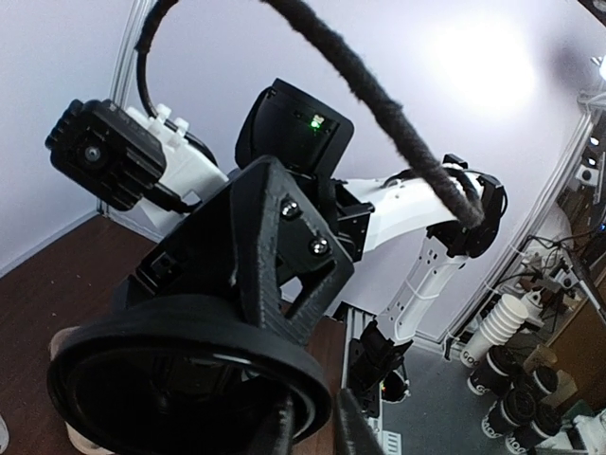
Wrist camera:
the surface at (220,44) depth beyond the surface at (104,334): 519 mm
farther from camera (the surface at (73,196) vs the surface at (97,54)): The surface at (73,196)
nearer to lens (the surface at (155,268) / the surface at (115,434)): The surface at (115,434)
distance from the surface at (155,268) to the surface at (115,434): 100 mm
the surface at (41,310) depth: 419 mm
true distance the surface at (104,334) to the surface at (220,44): 691 mm
